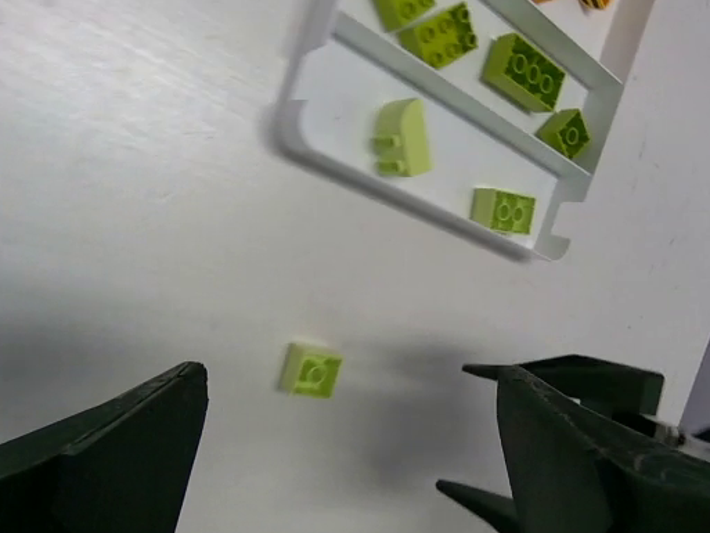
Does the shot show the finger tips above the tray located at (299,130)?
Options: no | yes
no
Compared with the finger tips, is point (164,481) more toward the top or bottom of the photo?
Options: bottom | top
bottom
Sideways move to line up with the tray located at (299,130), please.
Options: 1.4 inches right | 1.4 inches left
1.4 inches left
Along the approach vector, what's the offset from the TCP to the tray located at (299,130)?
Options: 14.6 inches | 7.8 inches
7.8 inches
